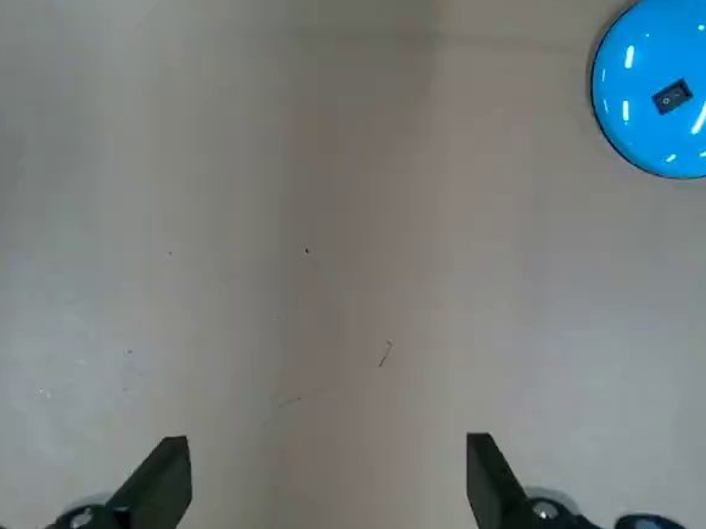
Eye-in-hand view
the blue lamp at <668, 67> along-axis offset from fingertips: 19.0 centimetres
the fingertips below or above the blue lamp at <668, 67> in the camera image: below
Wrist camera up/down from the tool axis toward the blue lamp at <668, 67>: up
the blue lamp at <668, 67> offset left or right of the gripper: right 22.2 centimetres
